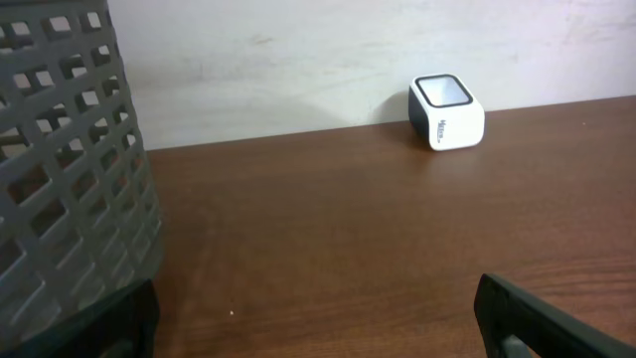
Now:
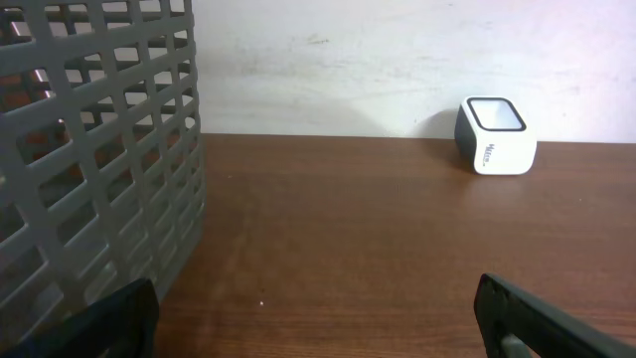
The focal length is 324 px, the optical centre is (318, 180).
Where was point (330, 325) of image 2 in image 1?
[302, 323]
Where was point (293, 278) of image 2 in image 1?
[262, 282]
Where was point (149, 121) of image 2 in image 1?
[78, 146]
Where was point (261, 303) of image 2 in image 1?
[231, 313]
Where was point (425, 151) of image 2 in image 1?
[383, 136]
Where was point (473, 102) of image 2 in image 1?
[421, 82]
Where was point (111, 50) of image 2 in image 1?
[11, 76]
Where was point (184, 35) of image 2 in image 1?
[105, 50]
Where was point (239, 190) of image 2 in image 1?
[201, 202]
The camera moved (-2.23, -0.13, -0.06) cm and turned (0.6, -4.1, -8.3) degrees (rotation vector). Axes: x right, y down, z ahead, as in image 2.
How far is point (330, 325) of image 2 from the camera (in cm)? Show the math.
Same point in image 1: (302, 323)
Lens distortion: small
Corrected for the turn = (302, 323) rotated by (-0.6, 4.1, 8.3) degrees = (304, 324)
Disparity in x = 304 - 330 = -26 px
Pixels from centre = 304 - 318 = -14 px
Depth = (focal length × move right - pixels from centre × move ahead) / disparity = (324 × (-2.23) - (-14) × (-0.06)) / (-26) = (-722.52 - 0.84) / (-26) = -723.36 / (-26) = 27.8 cm
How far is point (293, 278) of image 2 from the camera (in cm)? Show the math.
Same point in image 1: (262, 282)
Lens distortion: small
Corrected for the turn = (262, 282) rotated by (-0.6, 4.1, 8.3) degrees = (271, 277)
Disparity in x = 271 - 293 = -22 px
Pixels from centre = 271 - 318 = -47 px
Depth = (focal length × move right - pixels from centre × move ahead) / disparity = (324 × (-2.23) - (-47) × (-0.06)) / (-22) = (-722.52 - 2.82) / (-22) = -725.34 / (-22) = 33.0 cm
